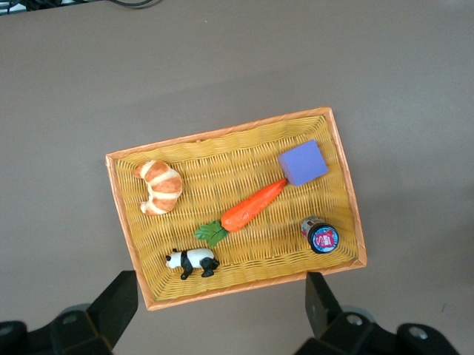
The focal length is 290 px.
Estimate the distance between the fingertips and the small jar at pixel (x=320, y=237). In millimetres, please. 333 mm, roughly.
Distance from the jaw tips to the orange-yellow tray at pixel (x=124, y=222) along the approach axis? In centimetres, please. About 33.1 cm.
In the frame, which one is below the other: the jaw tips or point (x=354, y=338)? Point (x=354, y=338) appears below the jaw tips in the frame.
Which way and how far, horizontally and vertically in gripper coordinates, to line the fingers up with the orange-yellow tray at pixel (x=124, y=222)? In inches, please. Shift 7.5 in left and 1.5 in down.
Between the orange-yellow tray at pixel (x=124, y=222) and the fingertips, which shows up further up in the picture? In the picture, the orange-yellow tray at pixel (x=124, y=222) appears further up.
